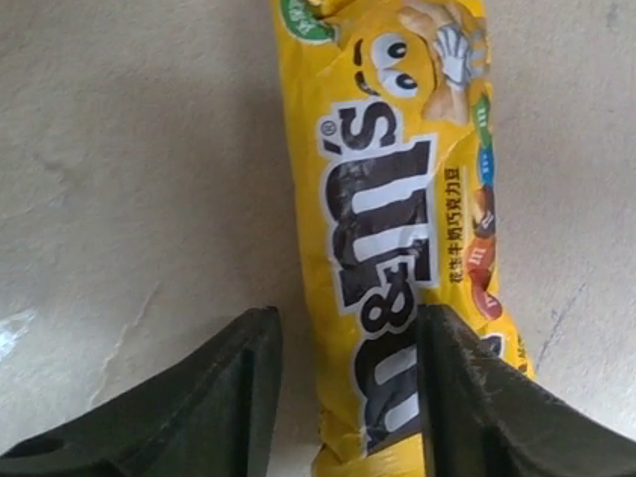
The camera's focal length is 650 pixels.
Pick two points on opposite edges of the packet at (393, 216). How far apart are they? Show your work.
Real size: about 4.4 cm
Edges: (298, 226), (494, 206)
Size in pixels = sqrt((494 - 298)^2 + (226 - 206)^2) = 197 px
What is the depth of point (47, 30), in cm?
13.9
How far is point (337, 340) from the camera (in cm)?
13.4
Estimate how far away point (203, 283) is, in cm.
14.8
